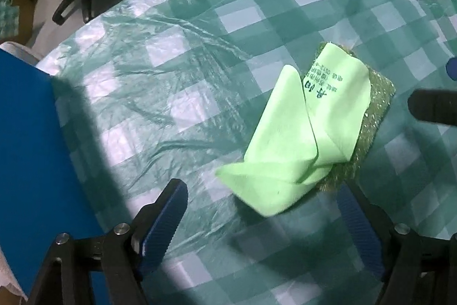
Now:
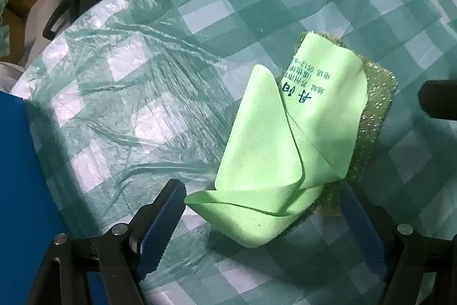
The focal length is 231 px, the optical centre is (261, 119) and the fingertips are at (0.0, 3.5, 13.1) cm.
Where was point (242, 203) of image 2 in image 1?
[266, 174]
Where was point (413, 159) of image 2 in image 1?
[406, 154]
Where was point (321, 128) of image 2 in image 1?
[333, 119]
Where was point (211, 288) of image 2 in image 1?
[225, 259]
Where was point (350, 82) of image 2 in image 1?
[357, 85]
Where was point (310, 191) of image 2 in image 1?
[321, 169]
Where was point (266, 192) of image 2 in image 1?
[288, 165]
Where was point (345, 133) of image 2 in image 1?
[351, 125]
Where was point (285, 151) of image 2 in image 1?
[304, 134]
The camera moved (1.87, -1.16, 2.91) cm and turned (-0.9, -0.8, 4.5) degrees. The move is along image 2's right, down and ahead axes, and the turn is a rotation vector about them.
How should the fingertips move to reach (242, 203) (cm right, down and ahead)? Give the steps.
Same point in image 1: (266, 174)
Lens distortion: too large to triangulate
Depth ≈ 11.3 cm
Right of the camera ≈ -1.0 cm
Down from the camera ≈ 4.4 cm
Offset = (right, down, depth) - fingertips = (-1.0, 4.4, 11.3) - (0.0, 3.5, 13.1) = (-1.0, 0.9, -1.8) cm
Would closing now pinch that exact spot? yes
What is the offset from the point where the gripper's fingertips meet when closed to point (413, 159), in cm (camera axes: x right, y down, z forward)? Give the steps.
Same point in image 1: (406, 154)
Lens distortion: too large to triangulate
Depth ≈ 14.4 cm
Right of the camera ≈ 11.4 cm
Down from the camera ≈ 3.0 cm
Offset = (right, down, depth) - fingertips = (11.4, 3.0, 14.4) - (0.0, 3.5, 13.1) = (11.4, -0.5, 1.3) cm
Would closing now pinch that exact spot? no
